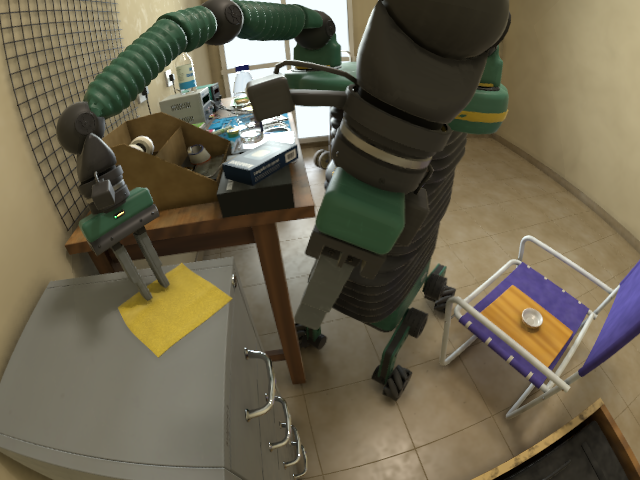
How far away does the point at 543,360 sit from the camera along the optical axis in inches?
29.51

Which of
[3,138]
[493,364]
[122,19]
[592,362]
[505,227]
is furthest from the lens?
[505,227]

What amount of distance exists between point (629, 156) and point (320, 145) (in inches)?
104.84

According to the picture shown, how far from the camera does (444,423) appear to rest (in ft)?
2.942

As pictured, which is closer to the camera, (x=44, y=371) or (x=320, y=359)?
(x=44, y=371)

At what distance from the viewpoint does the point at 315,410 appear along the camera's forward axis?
98.7cm

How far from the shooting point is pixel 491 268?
147.8cm

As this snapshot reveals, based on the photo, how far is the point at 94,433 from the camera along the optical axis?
26.1 cm

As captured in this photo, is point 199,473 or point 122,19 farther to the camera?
point 122,19

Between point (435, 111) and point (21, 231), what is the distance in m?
0.701

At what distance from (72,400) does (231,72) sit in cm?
265.4

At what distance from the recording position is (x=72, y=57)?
55.8cm

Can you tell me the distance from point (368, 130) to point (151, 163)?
0.541 meters

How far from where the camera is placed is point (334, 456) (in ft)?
2.781

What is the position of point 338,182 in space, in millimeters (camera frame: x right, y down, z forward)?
(10, -32, 176)

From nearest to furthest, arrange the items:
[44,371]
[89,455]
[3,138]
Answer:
[89,455], [44,371], [3,138]

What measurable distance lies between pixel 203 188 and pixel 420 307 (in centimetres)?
106.8

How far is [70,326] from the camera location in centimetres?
39.3

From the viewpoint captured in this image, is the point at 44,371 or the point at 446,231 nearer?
the point at 44,371

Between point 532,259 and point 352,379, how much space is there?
122.3 cm

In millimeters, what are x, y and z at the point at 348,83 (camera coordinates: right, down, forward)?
(57, -311, 574)

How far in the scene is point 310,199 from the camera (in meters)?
0.611

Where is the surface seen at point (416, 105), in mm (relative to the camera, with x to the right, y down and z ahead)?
(50, -69, 147)
